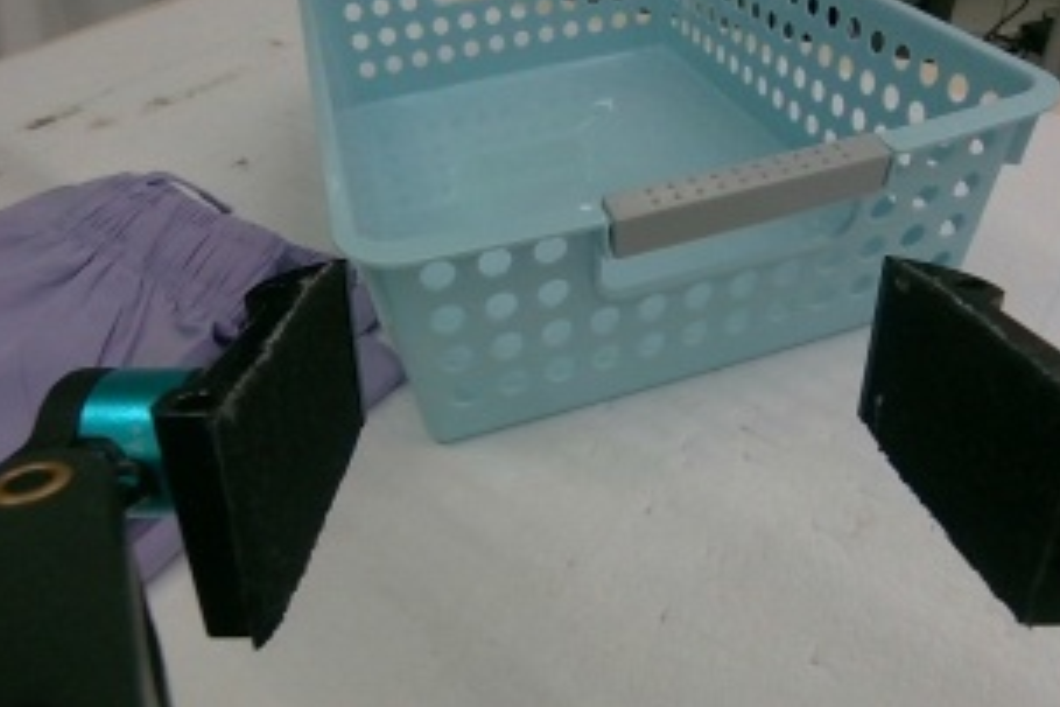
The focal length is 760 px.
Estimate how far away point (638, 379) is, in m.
0.25
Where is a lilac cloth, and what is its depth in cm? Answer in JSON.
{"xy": [96, 278], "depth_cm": 28.8}
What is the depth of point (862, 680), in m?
0.18
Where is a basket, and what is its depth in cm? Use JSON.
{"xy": [641, 145], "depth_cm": 37.1}
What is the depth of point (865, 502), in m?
0.21
